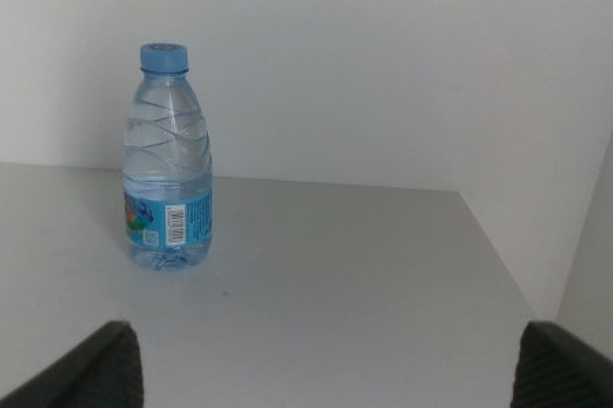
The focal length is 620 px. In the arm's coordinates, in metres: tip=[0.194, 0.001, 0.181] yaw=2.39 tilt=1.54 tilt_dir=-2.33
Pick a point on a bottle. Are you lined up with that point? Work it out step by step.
Bottle: at (167, 156)
Spot straight below the gripper: below the image
Offset right in the image ≈ -0.098 m
Offset up in the image ≈ 0.338 m
Image right, in the arm's axes = (cos(yaw), sin(yaw)) = (cos(2.39), sin(2.39)) = (-0.731, 0.683)
Image up, in the arm's axes = (-sin(yaw), cos(yaw)) = (-0.683, -0.731)
Move = offset right × image right + offset up × image up = -0.098 × (-0.731, 0.683) + 0.338 × (-0.683, -0.731) = (-0.159, -0.314) m
Goal = tip + move = (0.194, 0.001) + (-0.159, -0.314) = (0.035, -0.313) m
Length of the move = √((-0.159)² + (-0.314)²) = 0.352 m
Lined up (within 0.02 m)? 0.352 ≥ 0.02, so no
